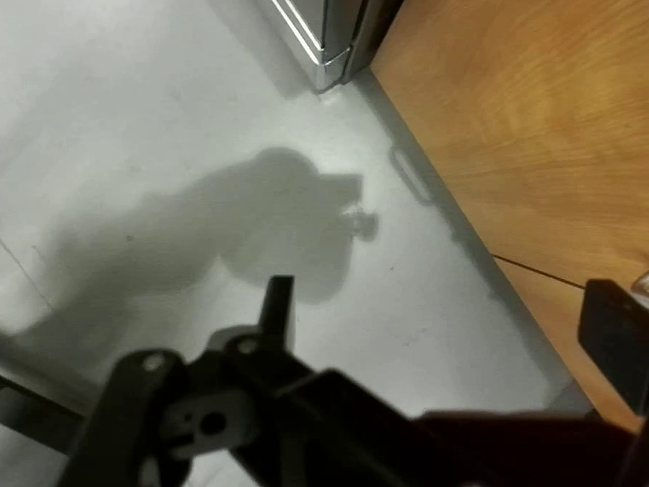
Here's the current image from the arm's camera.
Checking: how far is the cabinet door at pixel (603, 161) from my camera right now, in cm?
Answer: Somewhere near 34.7 cm.
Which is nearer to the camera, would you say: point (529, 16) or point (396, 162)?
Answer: I'd say point (529, 16).
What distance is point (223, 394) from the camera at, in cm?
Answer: Roughly 11.1 cm from the viewpoint.
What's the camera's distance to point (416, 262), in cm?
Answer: 96.9 cm or so.
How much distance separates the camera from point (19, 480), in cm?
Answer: Its depth is about 99.0 cm.
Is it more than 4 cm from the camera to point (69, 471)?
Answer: Yes.
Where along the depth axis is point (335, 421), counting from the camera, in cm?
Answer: That's 8.5 cm.
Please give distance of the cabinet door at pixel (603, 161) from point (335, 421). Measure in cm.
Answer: Straight line: 33.1 cm.
